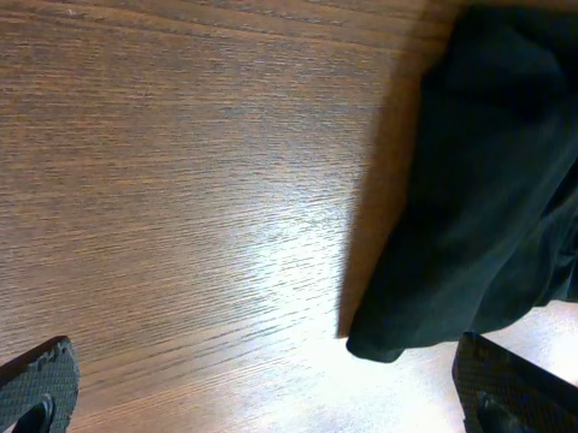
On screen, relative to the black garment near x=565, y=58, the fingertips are lower.
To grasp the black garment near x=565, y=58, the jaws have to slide right.
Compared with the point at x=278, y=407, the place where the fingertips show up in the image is higher.
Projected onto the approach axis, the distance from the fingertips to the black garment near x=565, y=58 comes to 5.7 inches.
